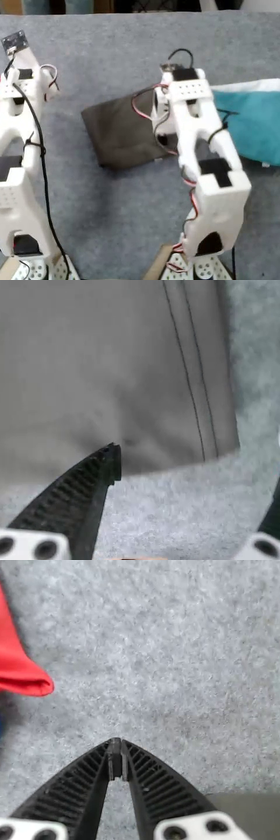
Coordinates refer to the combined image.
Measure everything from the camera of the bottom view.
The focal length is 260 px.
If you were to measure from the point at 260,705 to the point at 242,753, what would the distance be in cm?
3.2

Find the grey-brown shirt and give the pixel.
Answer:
(265, 817)

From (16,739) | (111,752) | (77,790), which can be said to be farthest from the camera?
(16,739)

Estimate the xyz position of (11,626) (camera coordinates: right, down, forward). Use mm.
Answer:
(-69, -39, 141)

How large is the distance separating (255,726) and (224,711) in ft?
0.075

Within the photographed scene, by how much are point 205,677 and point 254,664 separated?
0.108 ft

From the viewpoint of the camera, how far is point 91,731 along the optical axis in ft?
0.506

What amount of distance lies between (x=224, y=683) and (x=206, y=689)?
0.013m

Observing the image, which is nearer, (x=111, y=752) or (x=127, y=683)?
(x=111, y=752)

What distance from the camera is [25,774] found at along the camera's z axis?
15.0 centimetres

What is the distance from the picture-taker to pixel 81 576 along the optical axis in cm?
14.9

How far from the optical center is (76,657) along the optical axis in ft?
0.493

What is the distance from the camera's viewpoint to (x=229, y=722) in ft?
0.552

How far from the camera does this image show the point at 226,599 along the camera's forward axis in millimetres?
164

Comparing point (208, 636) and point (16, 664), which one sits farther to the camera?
point (208, 636)

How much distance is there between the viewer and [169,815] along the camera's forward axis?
82 mm

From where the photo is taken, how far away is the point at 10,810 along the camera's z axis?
0.491ft

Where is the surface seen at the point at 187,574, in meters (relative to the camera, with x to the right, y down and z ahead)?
(0.028, -0.074, 0.159)
